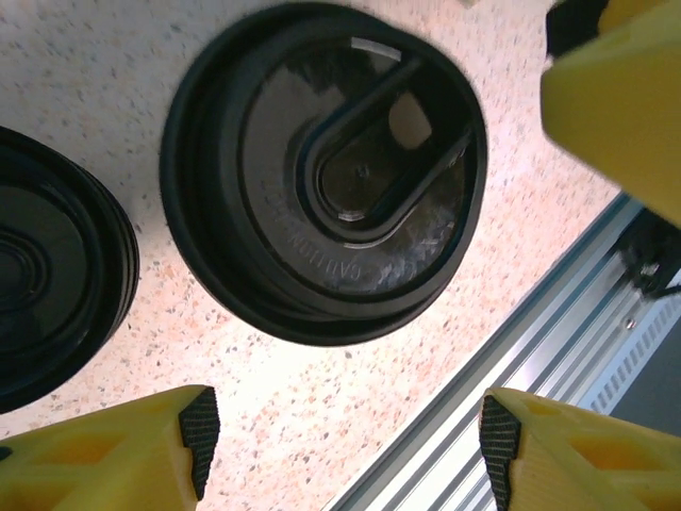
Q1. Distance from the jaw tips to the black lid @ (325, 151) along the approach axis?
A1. 0.029 m

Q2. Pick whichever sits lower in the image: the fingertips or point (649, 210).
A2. the fingertips

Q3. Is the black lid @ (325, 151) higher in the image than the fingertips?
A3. yes

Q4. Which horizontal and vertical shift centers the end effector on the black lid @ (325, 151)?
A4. left by 0.005 m; up by 0.050 m

